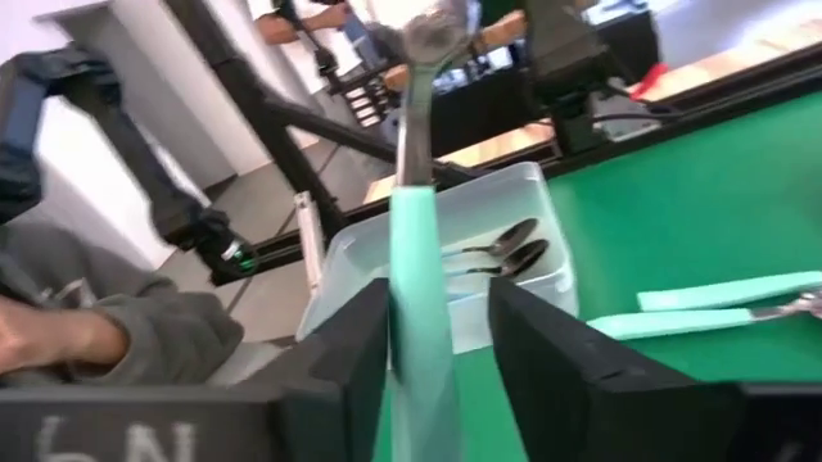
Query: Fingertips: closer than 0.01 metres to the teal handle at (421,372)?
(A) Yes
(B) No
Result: B
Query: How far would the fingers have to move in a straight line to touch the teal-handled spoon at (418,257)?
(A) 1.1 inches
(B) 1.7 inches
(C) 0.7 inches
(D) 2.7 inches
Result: C
